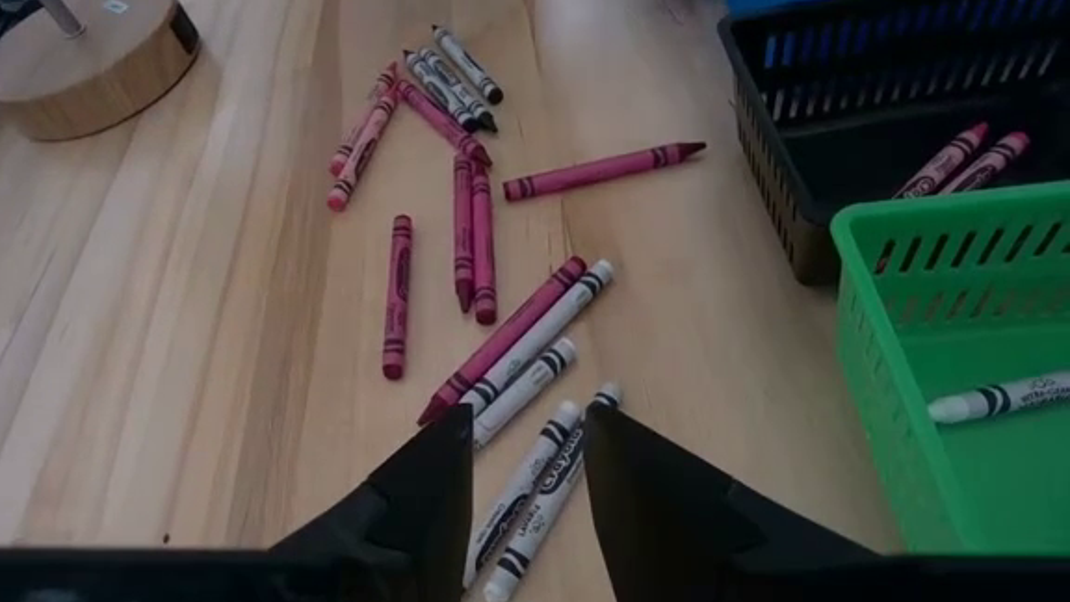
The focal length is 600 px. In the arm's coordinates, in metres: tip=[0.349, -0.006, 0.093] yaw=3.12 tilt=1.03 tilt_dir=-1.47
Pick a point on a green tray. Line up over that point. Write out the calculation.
Green tray: pixel (955, 316)
Spot straight below the gripper: (578, 583)
Gap right in the image ≈ 0.132 m
Gap up in the image ≈ 0.072 m
Image right, in the arm's axes = (cos(yaw), sin(yaw)) = (cos(3.12), sin(3.12)) = (-1.000, 0.022)
Image up, in the arm's axes = (-sin(yaw), cos(yaw)) = (-0.022, -1.000)
Move = gap right * image right + gap up * image up = 0.132 * (-1.000, 0.022) + 0.072 * (-0.022, -1.000) = (-0.134, -0.069) m
New position = tip + move = (0.349, -0.006) + (-0.134, -0.069) = (0.215, -0.075) m
Distance to move = sqrt((-0.134)^2 + (-0.069)^2) = 0.151 m
Already lined up (within 0.02 m)? 0.151 >= 0.02, so no
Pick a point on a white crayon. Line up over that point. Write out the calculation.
White crayon: pixel (560, 482)
Spot straight below the gripper: (578, 583)
Gap right in the image ≈ -0.002 m
Gap up in the image ≈ 0.030 m
Image right, in the arm's axes = (cos(yaw), sin(yaw)) = (cos(3.12), sin(3.12)) = (-1.000, 0.022)
Image up, in the arm's axes = (-sin(yaw), cos(yaw)) = (-0.022, -1.000)
Move = gap right * image right + gap up * image up = -0.002 * (-1.000, 0.022) + 0.030 * (-0.022, -1.000) = (0.001, -0.030) m
New position = tip + move = (0.349, -0.006) + (0.001, -0.030) = (0.350, -0.036) m
Distance to move = sqrt(0.001^2 + (-0.030)^2) = 0.030 m
Already lined up (within 0.02 m)? 0.030 >= 0.02, so no
